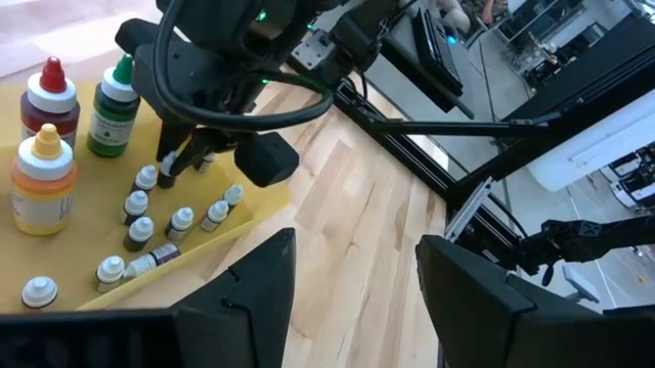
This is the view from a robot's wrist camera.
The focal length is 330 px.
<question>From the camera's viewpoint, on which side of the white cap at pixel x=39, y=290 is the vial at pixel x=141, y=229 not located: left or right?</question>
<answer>left</answer>
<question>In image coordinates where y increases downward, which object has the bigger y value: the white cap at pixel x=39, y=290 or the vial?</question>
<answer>the white cap</answer>
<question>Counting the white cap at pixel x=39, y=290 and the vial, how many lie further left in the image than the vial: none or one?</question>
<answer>one</answer>
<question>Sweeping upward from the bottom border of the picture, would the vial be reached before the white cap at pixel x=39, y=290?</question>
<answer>no</answer>
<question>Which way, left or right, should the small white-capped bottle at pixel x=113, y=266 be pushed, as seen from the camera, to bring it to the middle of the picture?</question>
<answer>right</answer>
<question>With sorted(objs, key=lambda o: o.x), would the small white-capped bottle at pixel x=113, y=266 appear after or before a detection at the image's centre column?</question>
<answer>before</answer>
